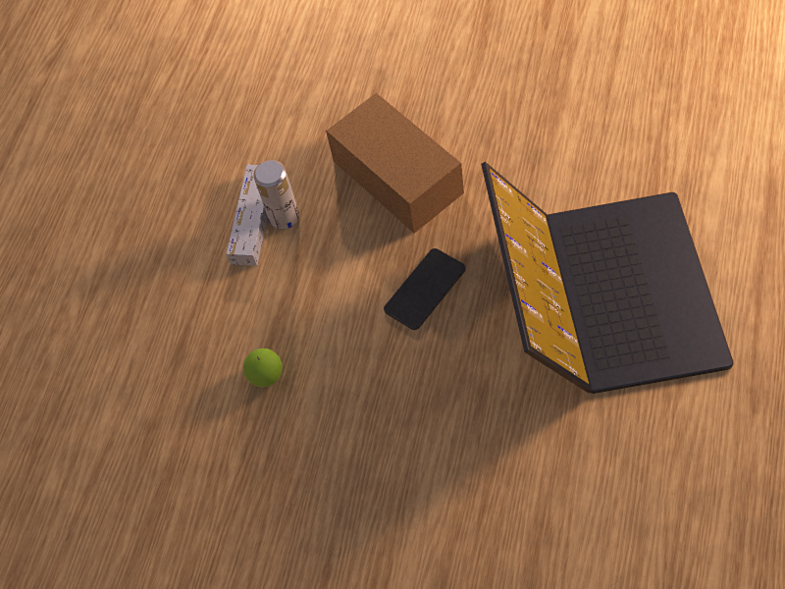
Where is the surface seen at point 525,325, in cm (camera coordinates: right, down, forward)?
(18.6, 4.3, 159.1)

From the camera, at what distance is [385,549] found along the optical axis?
1.639 meters

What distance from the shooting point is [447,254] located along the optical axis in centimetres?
186.7

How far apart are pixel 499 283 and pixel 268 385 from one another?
407mm

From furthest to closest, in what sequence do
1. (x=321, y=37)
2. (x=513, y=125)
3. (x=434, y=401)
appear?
(x=321, y=37) > (x=513, y=125) > (x=434, y=401)

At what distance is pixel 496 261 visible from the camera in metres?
1.858

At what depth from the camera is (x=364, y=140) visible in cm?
189.8

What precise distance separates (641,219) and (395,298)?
0.422 m

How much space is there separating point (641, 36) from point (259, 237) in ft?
2.578

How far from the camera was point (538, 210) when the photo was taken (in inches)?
72.73

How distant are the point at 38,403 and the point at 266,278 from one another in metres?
0.416

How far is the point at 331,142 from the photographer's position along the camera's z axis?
1937 millimetres

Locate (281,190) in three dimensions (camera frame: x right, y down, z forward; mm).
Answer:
(-180, -168, 1839)

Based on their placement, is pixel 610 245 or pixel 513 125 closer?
pixel 610 245

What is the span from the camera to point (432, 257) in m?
1.865

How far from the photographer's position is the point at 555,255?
1830 mm
